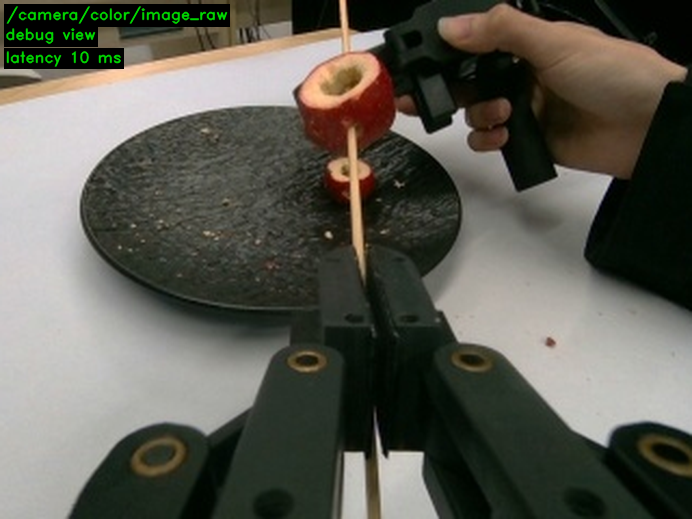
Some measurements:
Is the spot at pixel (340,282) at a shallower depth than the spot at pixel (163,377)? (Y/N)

Y

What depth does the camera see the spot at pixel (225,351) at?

20.1 centimetres

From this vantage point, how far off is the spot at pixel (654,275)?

25.2 centimetres

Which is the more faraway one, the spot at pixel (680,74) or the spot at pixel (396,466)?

The spot at pixel (680,74)

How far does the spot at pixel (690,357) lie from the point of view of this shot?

22.7 centimetres

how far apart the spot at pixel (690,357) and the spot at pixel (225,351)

21.3 centimetres

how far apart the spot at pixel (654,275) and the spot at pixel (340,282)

22.5 centimetres

